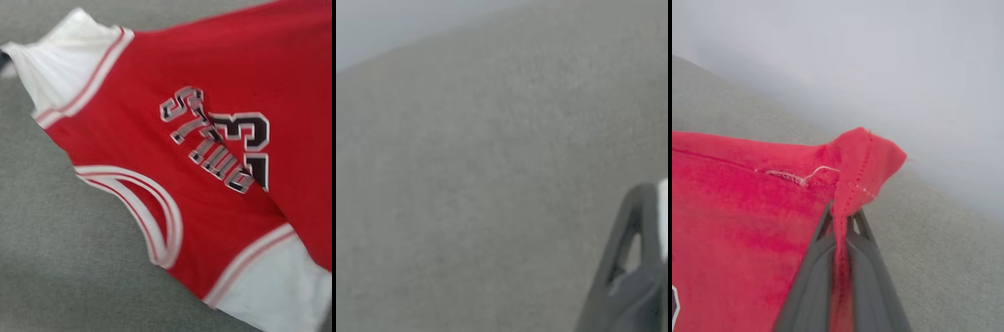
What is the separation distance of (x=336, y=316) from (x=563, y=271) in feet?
0.448

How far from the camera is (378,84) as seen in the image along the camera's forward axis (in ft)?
1.357

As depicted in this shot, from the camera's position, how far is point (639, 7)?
0.350 meters

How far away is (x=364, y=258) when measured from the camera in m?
0.348

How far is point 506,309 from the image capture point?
11.50 inches

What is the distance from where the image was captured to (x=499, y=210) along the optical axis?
1.045 feet

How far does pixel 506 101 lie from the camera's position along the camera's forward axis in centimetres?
35.5

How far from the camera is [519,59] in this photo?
14.62 inches

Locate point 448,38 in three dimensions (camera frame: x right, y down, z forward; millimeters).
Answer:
(-37, -93, 415)

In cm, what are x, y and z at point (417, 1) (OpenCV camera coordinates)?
(-7.6, -15.4, 53.8)

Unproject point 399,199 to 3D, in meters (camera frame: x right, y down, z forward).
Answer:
(-0.059, 0.020, 0.355)

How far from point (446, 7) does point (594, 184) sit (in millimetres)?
313

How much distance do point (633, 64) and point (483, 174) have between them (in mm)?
114

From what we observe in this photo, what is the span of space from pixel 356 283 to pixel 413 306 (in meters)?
0.042

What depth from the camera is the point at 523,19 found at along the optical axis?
0.394 meters

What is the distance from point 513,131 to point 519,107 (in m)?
0.018

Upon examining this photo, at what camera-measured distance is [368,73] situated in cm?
42.5
